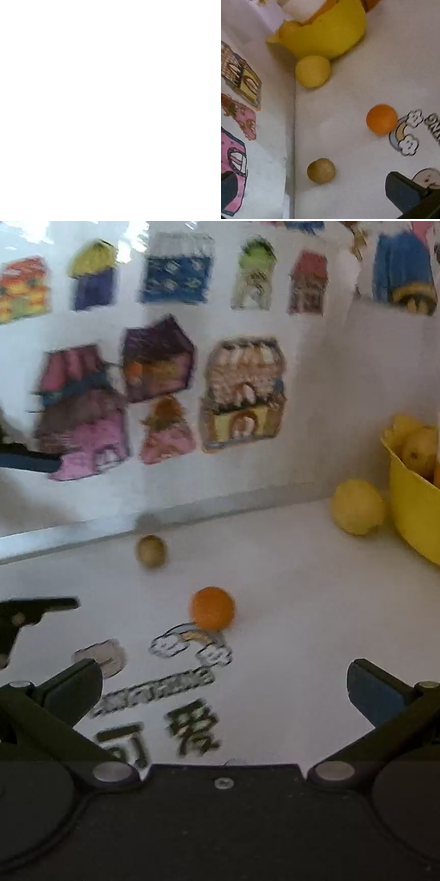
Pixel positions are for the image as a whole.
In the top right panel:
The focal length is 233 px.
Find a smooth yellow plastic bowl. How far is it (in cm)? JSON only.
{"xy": [334, 31], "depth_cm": 38.0}
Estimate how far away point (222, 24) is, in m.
0.309
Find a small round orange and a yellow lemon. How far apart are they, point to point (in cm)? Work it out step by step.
Small round orange: pixel (382, 119), depth ~ 22.8 cm
Yellow lemon: pixel (312, 71), depth ~ 37.9 cm
Gap in the image plane ~ 10.4 cm
Depth gap = 37.9 - 22.8 = 15.1 cm
Distance = sqrt(gap in the image plane**2 + depth gap**2) = sqrt(10.4**2 + 15.1**2) = 18.3 cm
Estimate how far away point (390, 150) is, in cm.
22.0
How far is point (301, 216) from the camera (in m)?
0.223
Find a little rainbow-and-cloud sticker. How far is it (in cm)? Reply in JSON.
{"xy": [402, 134], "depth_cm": 22.5}
